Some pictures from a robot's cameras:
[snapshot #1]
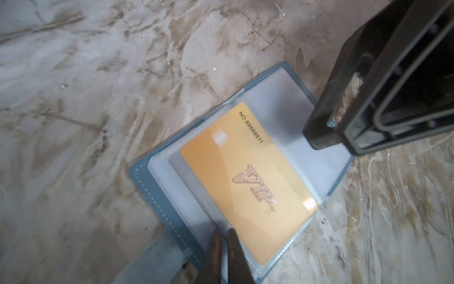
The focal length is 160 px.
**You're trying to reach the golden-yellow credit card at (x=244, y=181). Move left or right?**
Right.

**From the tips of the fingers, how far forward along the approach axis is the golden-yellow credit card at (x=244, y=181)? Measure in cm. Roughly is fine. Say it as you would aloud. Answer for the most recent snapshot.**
Two centimetres.

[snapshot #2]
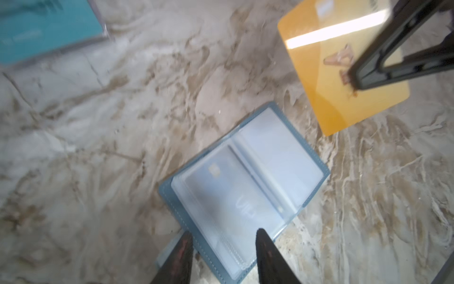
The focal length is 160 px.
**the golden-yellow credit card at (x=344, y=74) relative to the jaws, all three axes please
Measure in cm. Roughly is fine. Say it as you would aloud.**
Right by eight centimetres, up by eight centimetres and forward by five centimetres.

